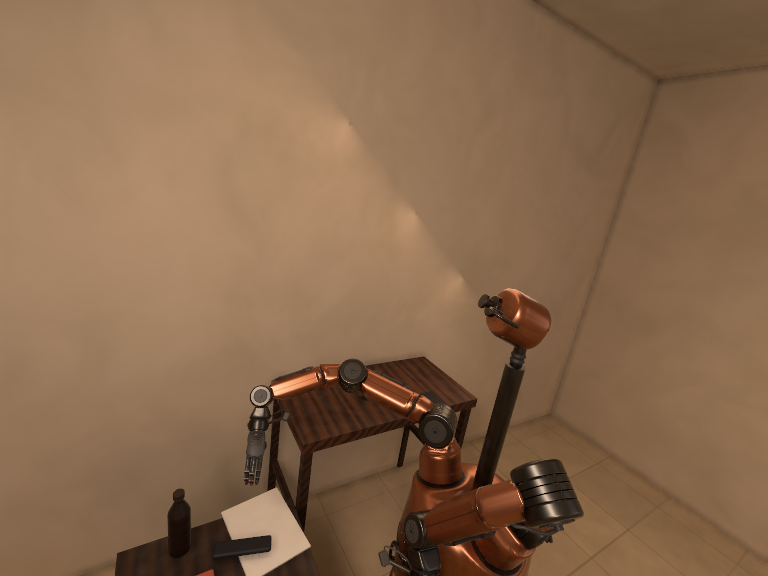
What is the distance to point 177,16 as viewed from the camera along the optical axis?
1101 millimetres

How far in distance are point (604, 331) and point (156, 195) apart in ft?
9.924

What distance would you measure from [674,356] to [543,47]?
6.978 ft

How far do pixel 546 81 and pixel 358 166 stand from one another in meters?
1.225

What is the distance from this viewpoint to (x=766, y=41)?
5.830 ft

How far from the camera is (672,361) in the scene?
2.421 m

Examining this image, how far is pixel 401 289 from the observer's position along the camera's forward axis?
1.894 meters

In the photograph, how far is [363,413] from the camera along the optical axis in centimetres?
153.8

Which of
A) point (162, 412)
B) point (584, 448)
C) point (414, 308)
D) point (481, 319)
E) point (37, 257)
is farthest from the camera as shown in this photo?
point (584, 448)

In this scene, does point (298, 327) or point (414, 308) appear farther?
point (414, 308)

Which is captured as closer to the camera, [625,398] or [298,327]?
[298,327]

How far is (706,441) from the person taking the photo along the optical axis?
2.278 meters

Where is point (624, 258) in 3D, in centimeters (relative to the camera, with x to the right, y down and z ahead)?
(179.0, -22.0, 265.7)

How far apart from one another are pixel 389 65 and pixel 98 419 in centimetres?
180.3

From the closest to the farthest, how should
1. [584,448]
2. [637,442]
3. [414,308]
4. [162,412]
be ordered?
[162,412] → [414,308] → [637,442] → [584,448]

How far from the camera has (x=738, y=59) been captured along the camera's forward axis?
2.001 metres

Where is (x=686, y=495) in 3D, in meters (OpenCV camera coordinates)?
(2.011, 1.379, 2.373)

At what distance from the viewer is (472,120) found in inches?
70.08

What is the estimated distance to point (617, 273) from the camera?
2.700 metres

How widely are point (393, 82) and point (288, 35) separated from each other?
1.487 feet

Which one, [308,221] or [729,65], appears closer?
[308,221]

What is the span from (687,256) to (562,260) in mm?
742

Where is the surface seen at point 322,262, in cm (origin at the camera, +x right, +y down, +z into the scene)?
(-27.8, -11.5, 161.2)
